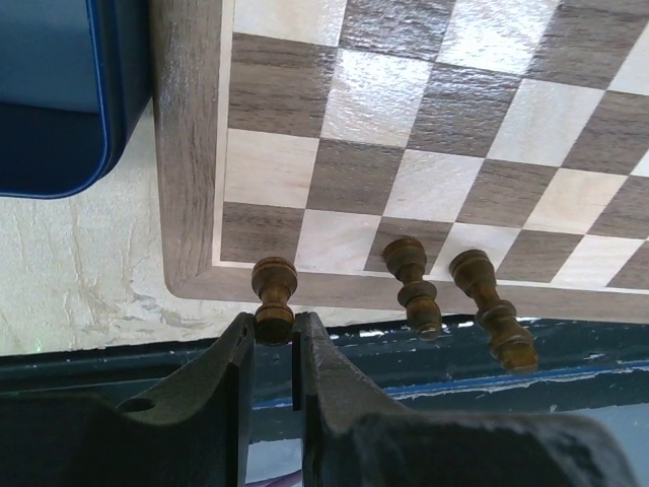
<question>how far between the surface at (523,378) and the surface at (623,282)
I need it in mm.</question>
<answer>110 mm</answer>
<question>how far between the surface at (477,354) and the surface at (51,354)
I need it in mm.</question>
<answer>258 mm</answer>
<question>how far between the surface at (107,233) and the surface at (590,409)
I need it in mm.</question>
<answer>354 mm</answer>
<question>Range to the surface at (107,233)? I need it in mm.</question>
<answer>193 mm</answer>
